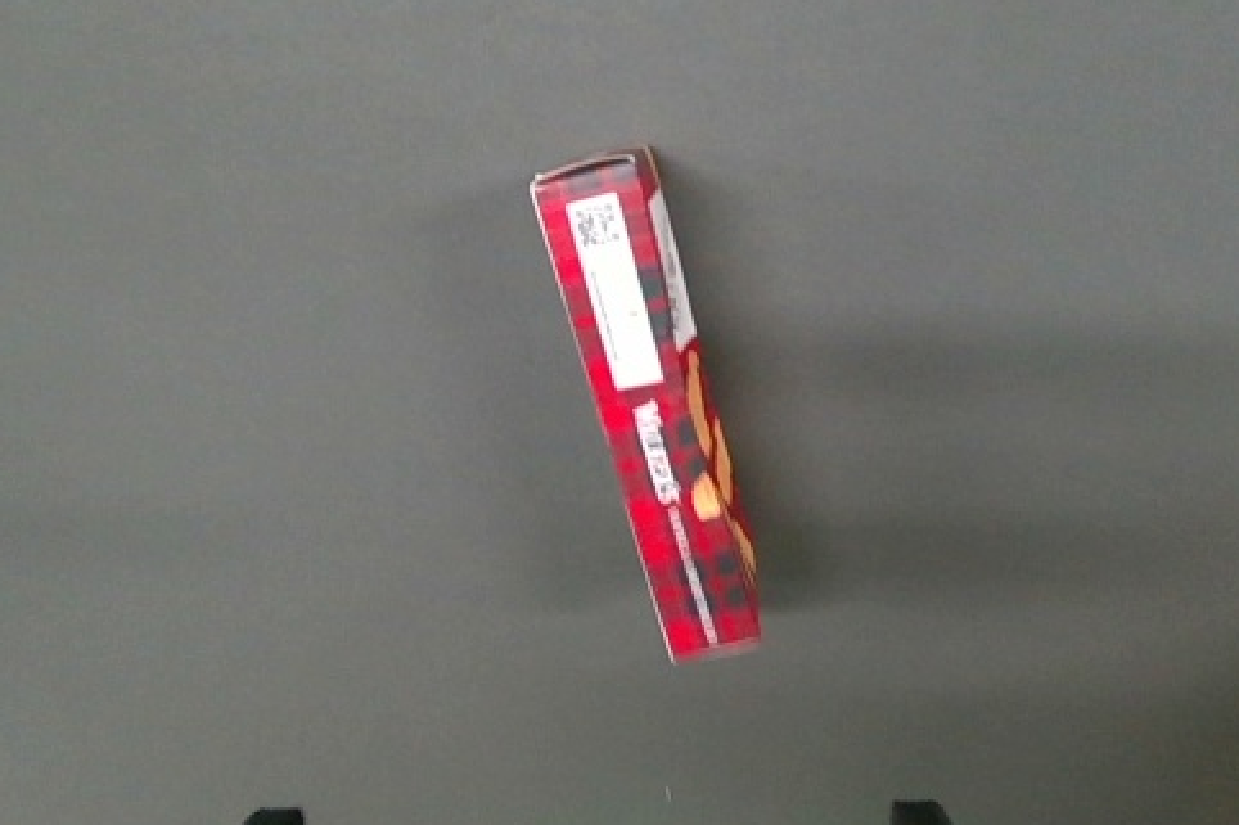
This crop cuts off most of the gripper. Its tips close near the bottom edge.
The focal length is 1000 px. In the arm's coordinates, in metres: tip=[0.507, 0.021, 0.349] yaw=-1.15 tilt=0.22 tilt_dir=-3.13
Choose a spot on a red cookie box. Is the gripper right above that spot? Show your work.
Red cookie box: at (651, 402)
Where the gripper would land: (686, 391)
Gap right in the picture ≈ -0.014 m
Gap up in the picture ≈ -0.004 m
Picture right, in the arm's axes = (cos(yaw), sin(yaw)) = (cos(-1.15), sin(-1.15)) = (0.408, -0.913)
Picture up, in the arm's axes = (-sin(yaw), cos(yaw)) = (0.913, 0.408)
Move = gap right × picture right + gap up × picture up = -0.014 × (0.408, -0.913) + (-0.004) × (0.913, 0.408) = (-0.009, 0.011) m
New position = tip + move = (0.507, 0.021) + (-0.009, 0.011) = (0.498, 0.032) m
Length of the move = √((-0.009)² + 0.011²) = 0.014 m
Lined up (within 0.02 m)? 0.014 < 0.02, so yes
